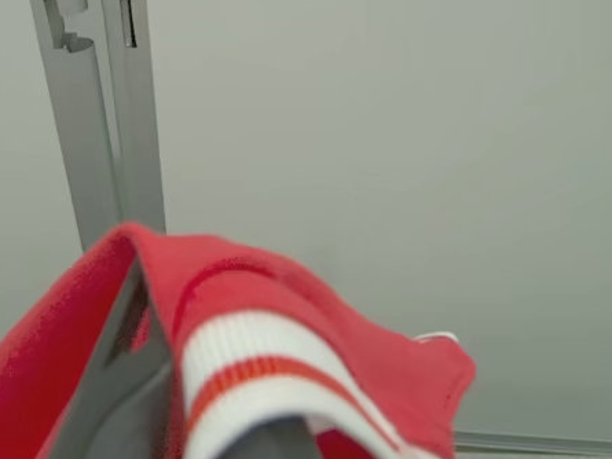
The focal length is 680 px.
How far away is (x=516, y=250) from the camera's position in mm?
569

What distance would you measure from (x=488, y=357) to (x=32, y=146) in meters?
0.42

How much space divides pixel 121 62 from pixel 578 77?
307 mm

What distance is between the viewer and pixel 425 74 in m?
0.48

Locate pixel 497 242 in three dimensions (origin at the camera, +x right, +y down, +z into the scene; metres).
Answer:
(0.143, 0.010, 0.564)

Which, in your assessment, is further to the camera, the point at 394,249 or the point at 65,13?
the point at 394,249

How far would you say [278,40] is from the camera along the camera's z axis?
46.4cm

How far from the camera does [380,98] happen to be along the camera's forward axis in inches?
19.37

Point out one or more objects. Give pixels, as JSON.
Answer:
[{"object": "white-and-red striped collar band", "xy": [242, 363]}]

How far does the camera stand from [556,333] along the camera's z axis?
617 millimetres

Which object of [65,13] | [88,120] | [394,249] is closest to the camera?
[65,13]

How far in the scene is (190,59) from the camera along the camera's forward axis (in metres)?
0.47

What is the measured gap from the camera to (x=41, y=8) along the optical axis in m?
0.44

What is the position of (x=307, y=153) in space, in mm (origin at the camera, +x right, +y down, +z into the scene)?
(0, -56, 513)

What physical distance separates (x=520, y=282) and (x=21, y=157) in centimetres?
40.8

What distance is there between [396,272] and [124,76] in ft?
0.88

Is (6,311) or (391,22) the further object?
(6,311)

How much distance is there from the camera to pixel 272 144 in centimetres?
50.7
